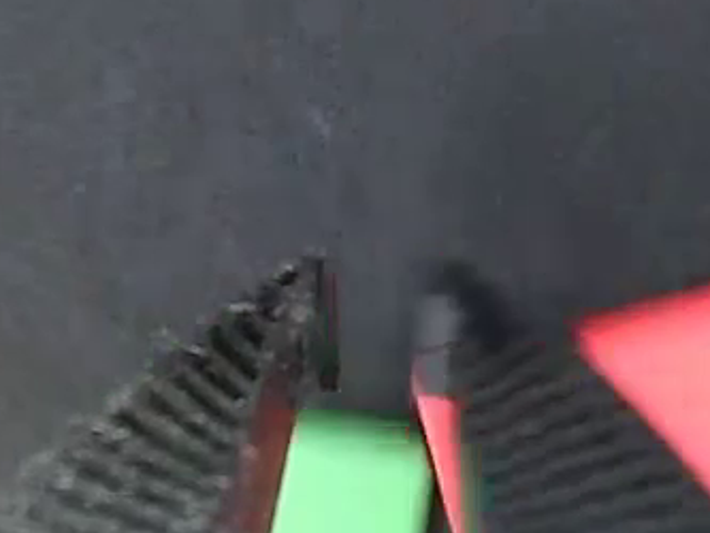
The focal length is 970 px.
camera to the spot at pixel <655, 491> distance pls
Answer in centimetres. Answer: 9.1 cm
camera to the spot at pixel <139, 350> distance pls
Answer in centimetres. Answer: 15.9 cm
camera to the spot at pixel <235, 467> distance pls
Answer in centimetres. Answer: 9.5 cm
